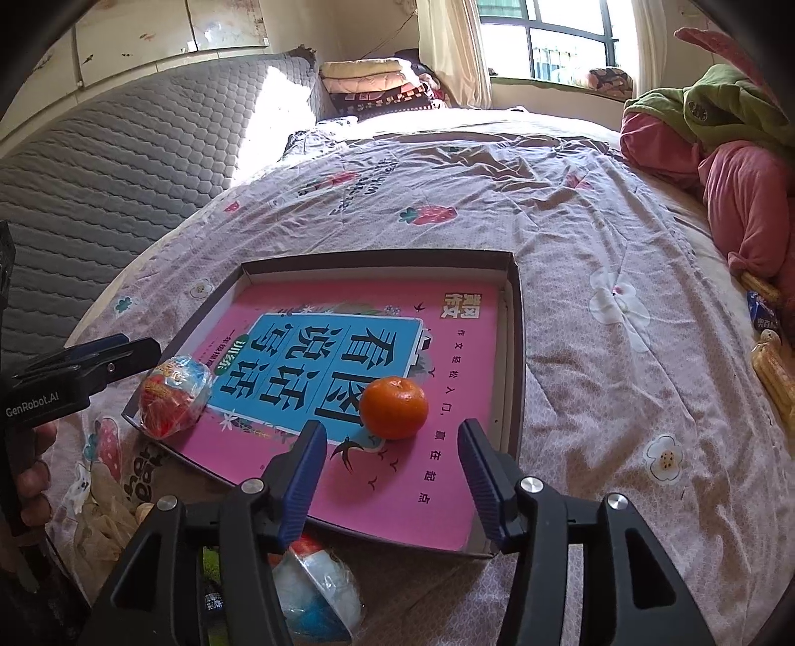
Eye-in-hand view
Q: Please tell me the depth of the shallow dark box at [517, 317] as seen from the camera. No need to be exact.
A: From the lens, the shallow dark box at [517, 317] is about 19 centimetres away.
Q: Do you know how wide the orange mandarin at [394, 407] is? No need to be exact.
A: The real width of the orange mandarin at [394, 407] is roughly 4 centimetres.
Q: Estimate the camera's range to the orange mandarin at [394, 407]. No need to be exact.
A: The orange mandarin at [394, 407] appears at a camera distance of 16 centimetres.
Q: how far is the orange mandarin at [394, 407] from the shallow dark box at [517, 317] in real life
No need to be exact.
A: The Euclidean distance from the shallow dark box at [517, 317] to the orange mandarin at [394, 407] measures 10 centimetres.
